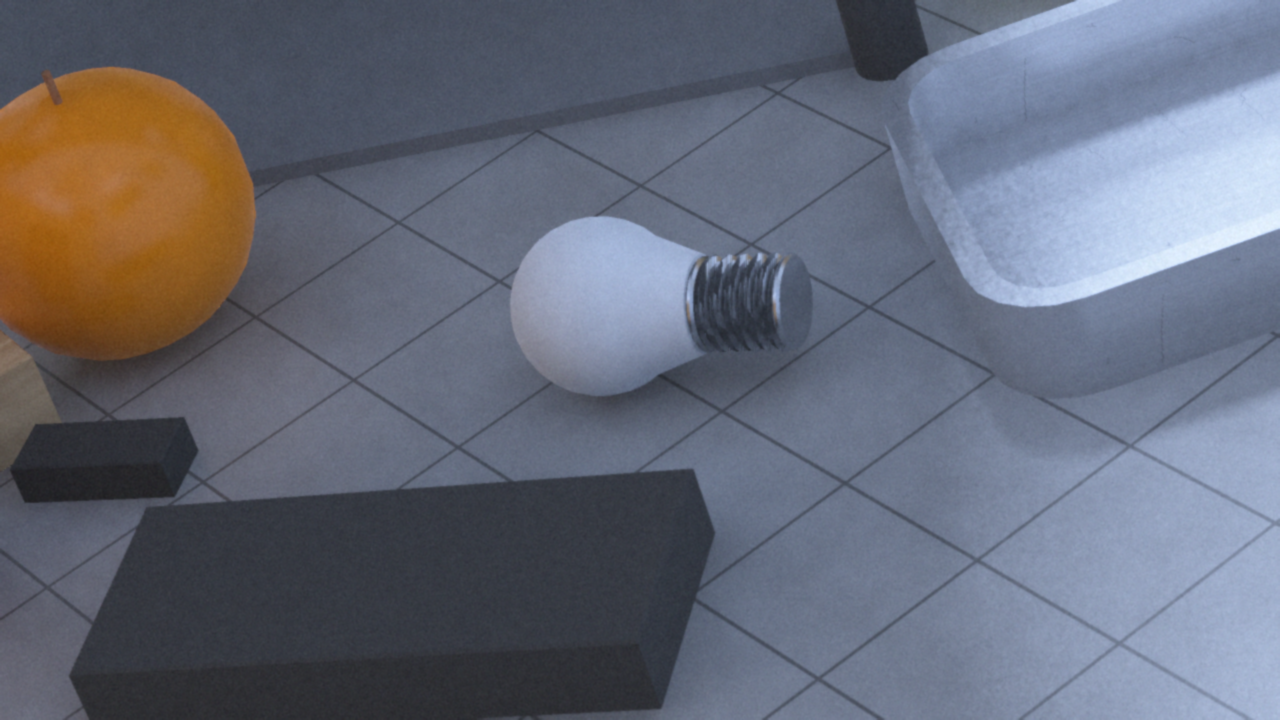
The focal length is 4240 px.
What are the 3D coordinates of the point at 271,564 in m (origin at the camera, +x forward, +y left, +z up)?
(1.065, 0.092, -0.051)

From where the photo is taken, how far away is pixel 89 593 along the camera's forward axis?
3.659ft

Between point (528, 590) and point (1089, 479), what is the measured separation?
0.140m

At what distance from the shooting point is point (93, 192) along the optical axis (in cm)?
114.8

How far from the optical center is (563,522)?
1.046 m

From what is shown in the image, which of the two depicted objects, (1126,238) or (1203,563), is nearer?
(1203,563)

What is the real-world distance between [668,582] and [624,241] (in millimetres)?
112

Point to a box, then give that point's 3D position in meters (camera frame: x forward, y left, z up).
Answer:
(403, 603), at (1.038, 0.058, -0.060)

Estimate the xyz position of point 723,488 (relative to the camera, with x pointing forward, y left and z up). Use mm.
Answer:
(1077, -21, -33)

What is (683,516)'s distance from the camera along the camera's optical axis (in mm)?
1040

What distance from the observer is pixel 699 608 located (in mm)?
1042

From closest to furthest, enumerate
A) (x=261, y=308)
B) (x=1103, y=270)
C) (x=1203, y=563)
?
(x=1203, y=563) < (x=1103, y=270) < (x=261, y=308)

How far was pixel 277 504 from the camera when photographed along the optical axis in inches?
42.69

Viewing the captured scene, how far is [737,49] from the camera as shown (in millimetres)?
1229

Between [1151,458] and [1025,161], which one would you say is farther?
[1025,161]

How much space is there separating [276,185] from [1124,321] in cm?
30.2

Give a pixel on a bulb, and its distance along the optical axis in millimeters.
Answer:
(647,305), 1091 millimeters

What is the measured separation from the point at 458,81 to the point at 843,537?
265mm

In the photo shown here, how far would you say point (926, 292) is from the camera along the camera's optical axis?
1120 millimetres
